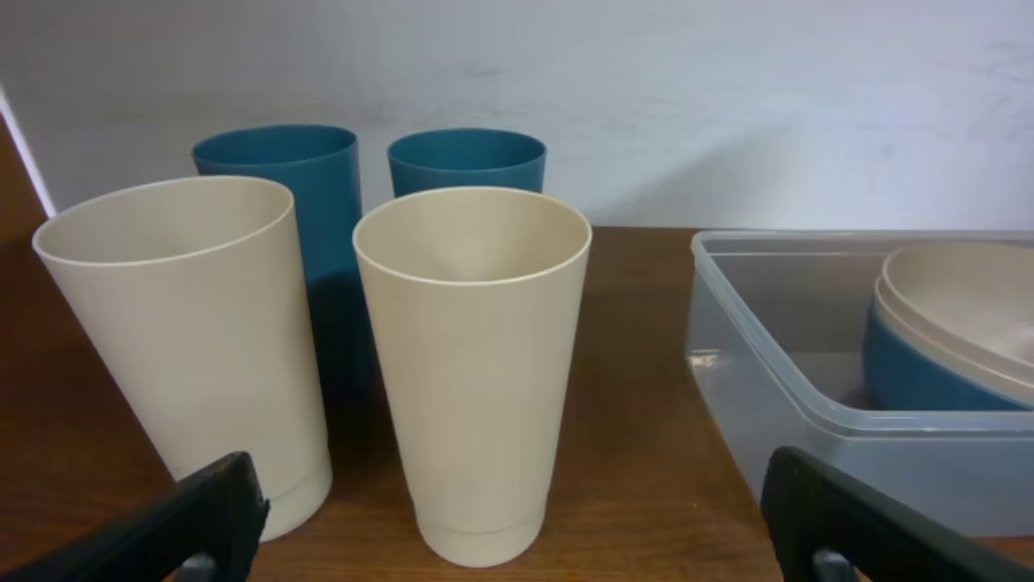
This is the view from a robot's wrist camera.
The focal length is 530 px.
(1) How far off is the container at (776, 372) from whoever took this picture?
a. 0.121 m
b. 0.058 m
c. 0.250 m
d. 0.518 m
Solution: c
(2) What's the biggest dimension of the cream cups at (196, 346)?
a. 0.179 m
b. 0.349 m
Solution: a
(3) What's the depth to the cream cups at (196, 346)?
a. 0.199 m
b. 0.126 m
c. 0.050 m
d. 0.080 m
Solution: a
